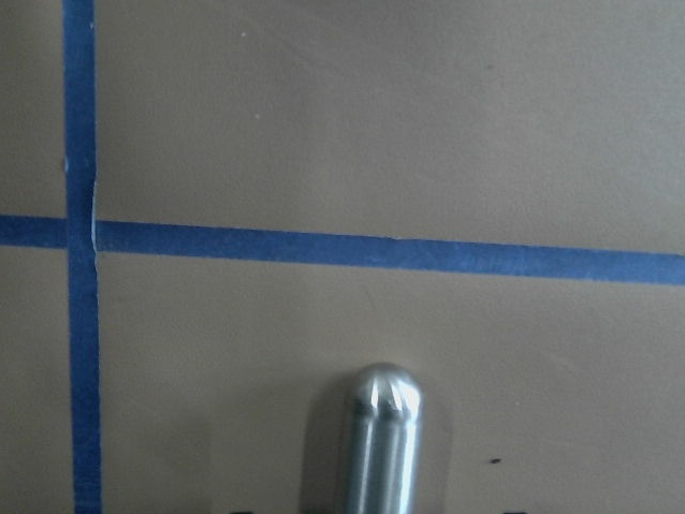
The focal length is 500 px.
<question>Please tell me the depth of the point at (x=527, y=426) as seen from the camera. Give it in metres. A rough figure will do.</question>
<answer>~0.16 m</answer>
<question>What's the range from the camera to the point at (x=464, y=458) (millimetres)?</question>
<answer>~165 mm</answer>
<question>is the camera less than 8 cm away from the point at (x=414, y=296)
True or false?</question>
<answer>False</answer>
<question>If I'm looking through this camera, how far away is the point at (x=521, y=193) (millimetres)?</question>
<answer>~153 mm</answer>
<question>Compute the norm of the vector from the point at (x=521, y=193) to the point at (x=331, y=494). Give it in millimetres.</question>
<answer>~116 mm</answer>
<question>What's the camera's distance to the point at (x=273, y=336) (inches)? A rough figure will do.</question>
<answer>~6 in</answer>
